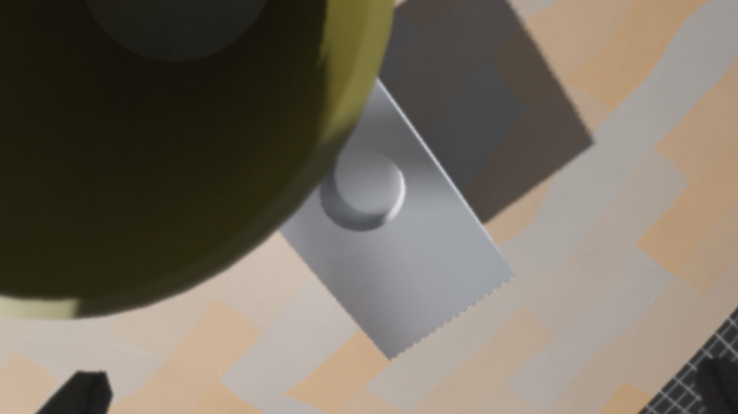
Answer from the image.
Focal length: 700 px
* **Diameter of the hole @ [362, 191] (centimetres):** 2
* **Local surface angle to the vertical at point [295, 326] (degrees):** 90
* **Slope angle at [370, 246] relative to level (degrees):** 0
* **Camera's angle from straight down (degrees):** 21
